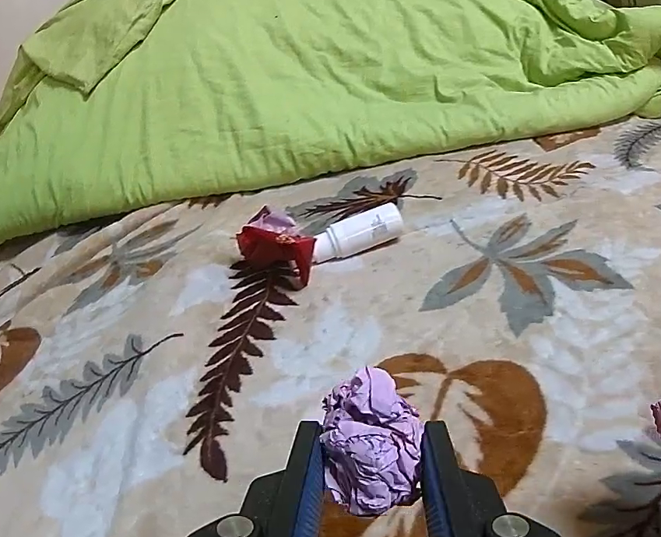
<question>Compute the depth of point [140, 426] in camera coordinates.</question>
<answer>Looks like 26.5 centimetres.</answer>
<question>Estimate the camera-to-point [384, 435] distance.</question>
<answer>Depth: 10.2 centimetres.</answer>
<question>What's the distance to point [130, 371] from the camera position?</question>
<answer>I'd say 31.0 centimetres.</answer>
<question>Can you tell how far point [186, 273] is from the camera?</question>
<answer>Approximately 37.2 centimetres.</answer>
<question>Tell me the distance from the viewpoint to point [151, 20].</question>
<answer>58.5 centimetres, roughly.</answer>
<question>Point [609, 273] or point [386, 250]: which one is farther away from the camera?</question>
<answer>Point [386, 250] is the more distant one.</answer>
